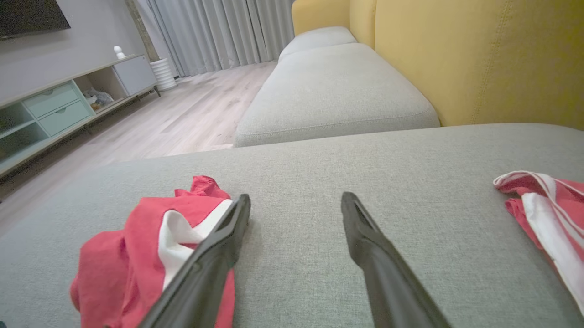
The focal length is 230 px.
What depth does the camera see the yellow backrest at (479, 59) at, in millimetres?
442 millimetres

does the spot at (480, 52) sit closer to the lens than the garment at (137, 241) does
Nope

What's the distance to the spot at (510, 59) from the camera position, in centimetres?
40.4 centimetres

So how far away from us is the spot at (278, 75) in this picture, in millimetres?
990 millimetres

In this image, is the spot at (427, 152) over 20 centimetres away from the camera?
Yep

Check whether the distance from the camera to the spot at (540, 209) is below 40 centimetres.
Yep

